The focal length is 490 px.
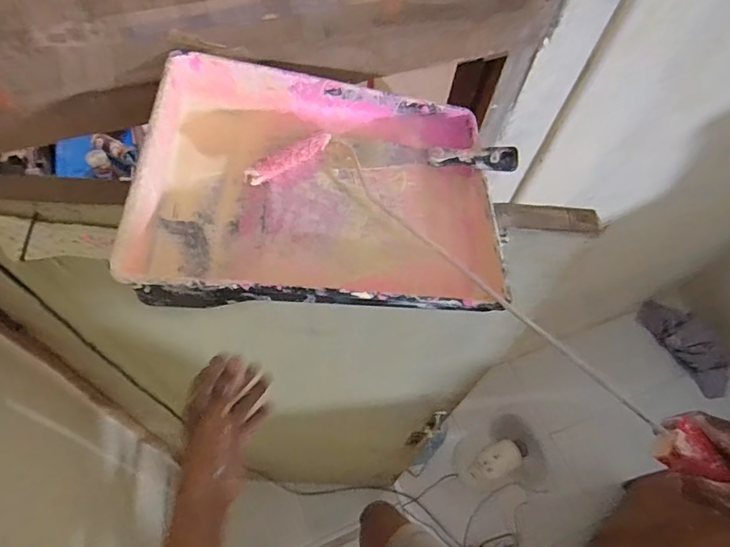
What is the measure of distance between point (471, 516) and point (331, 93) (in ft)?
7.31

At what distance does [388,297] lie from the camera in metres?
0.43

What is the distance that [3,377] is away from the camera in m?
0.81

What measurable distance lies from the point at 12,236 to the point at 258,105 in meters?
0.32

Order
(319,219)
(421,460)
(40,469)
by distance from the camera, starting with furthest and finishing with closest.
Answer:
(421,460) → (40,469) → (319,219)

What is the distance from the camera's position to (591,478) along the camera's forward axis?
2.09 metres

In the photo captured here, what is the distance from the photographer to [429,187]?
566mm

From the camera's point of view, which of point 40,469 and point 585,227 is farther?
point 40,469

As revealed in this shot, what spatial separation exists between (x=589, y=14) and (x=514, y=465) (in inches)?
66.00

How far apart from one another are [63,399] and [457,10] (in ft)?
3.26

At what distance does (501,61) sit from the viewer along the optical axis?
2.422 ft

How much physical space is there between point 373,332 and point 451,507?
1691mm

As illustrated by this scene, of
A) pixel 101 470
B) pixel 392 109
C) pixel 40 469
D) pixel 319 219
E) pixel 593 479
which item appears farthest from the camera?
pixel 593 479

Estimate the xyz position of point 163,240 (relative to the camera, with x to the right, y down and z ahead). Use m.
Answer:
(-0.205, -0.034, 0.498)

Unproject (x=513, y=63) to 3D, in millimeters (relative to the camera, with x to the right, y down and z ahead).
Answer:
(226, -321, 746)

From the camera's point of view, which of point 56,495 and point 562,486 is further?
point 562,486

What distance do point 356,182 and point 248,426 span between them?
283 mm

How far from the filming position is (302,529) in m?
2.20

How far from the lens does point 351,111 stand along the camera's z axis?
1.939 feet

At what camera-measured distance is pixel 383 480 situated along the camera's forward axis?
7.356 feet

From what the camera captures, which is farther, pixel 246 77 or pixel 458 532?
pixel 458 532

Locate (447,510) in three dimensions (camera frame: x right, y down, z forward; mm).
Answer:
(385, 1102, 2273)

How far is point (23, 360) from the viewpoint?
34.09 inches
